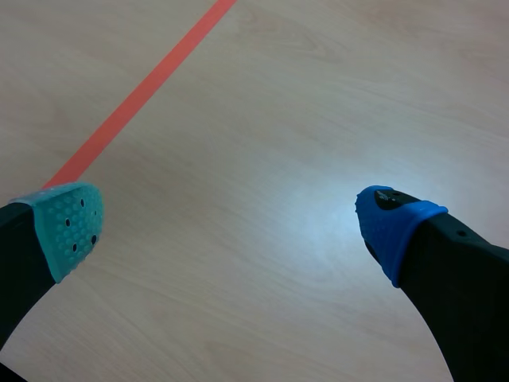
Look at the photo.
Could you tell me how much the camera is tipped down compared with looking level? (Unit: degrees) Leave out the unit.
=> 68
